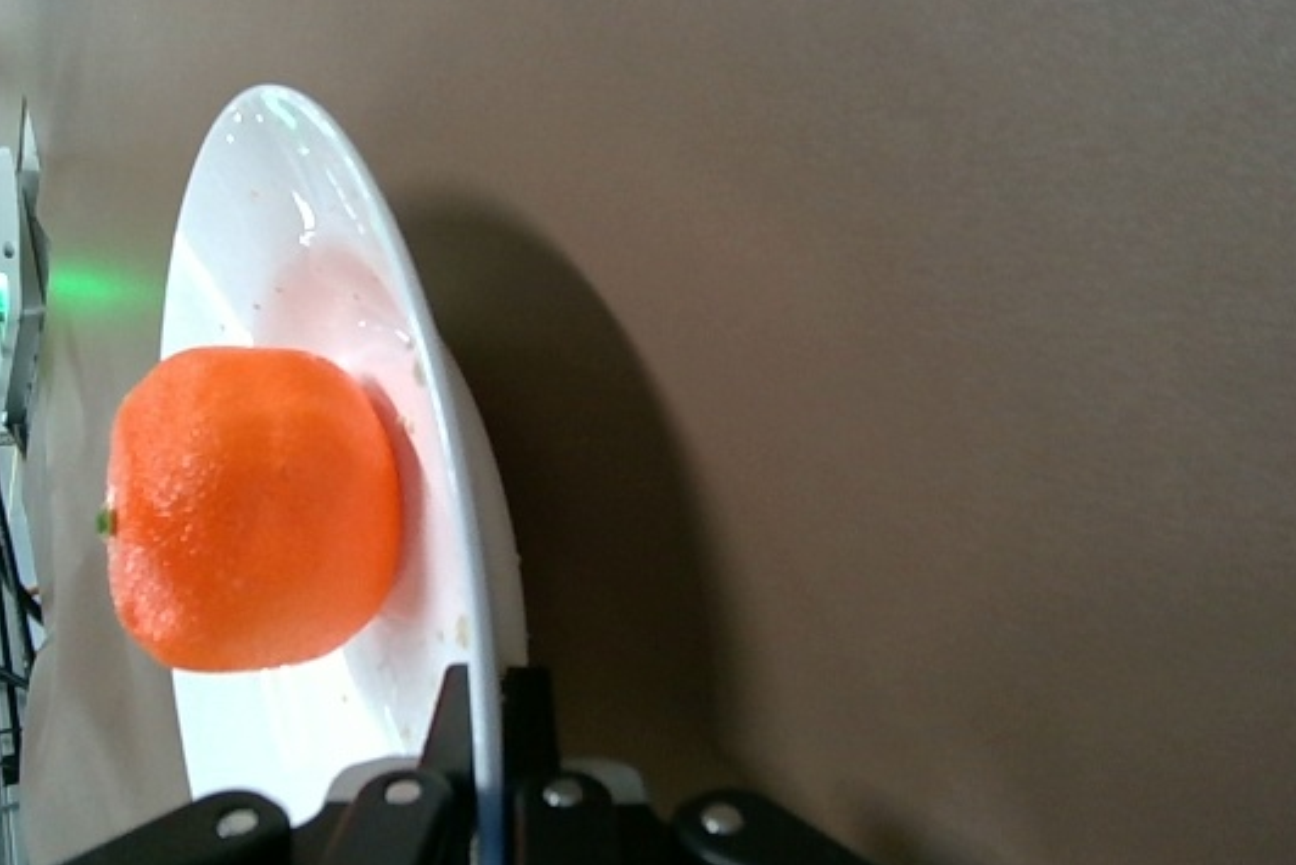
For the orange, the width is 56 mm.
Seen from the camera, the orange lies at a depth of 169 mm.
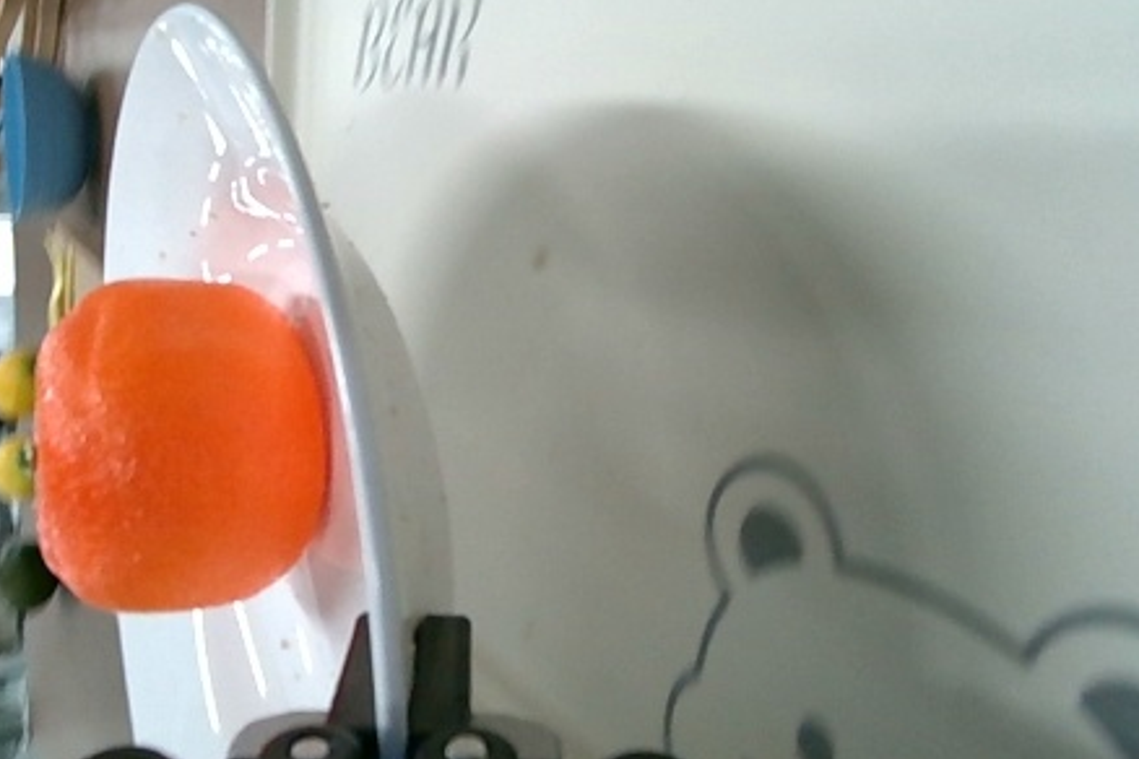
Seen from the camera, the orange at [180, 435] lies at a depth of 184 mm.
